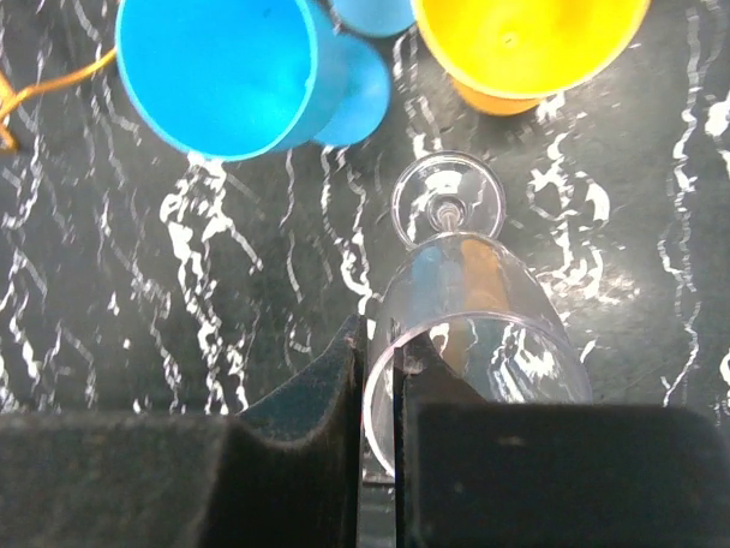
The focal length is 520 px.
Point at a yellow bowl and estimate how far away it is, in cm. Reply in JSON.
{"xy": [525, 30], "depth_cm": 28.3}
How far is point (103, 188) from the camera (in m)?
0.402
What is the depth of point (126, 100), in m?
0.385
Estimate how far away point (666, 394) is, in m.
0.372
